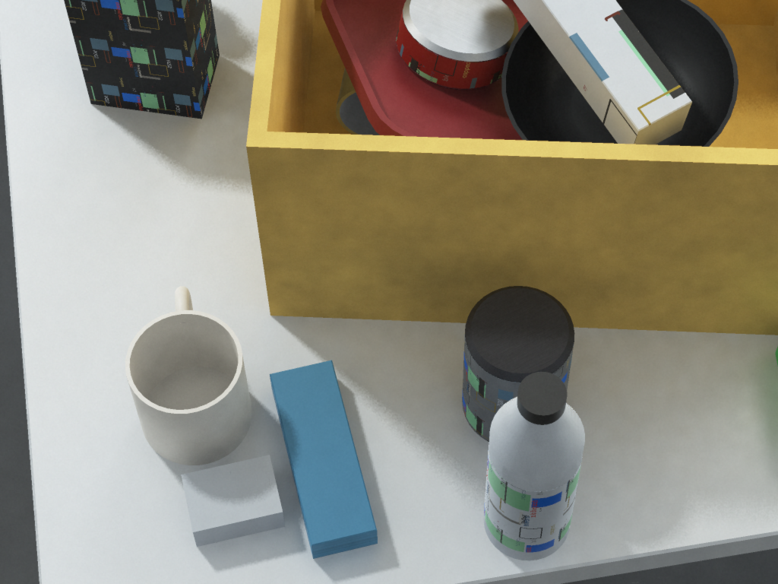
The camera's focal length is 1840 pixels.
the block at column 323, row 459 span	0.14 meters
the block at column 323, row 459 width (real)	0.05 meters
3D distance between the bottle at column 532, row 469 and the can at column 511, row 349	0.11 meters
distance from camera to the block at column 323, row 459	1.29 meters
